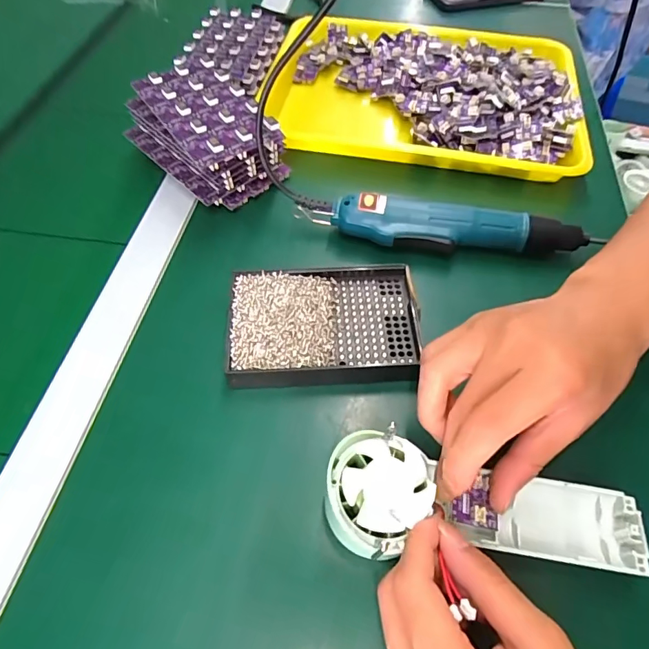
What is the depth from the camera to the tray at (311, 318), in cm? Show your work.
Opposite edges: (227, 330), (419, 322)
Actual size across the line of sight ≈ 14.2 cm
Apparent size = √((419 - 227)² + (330 - 322)²) = 192 px
Focal length ≈ 450 px
Depth = focal length × actual size / apparent size = 450 × 14.2 / 192 = 33.3 cm
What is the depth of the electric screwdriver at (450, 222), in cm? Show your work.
Opposite edges: (298, 203), (604, 244)
Actual size across the line of sight ≈ 26.2 cm
Apparent size = √((604 - 298)² + (244 - 203)²) = 309 px
Depth = focal length × actual size / apparent size = 450 × 26.2 / 309 = 38.2 cm
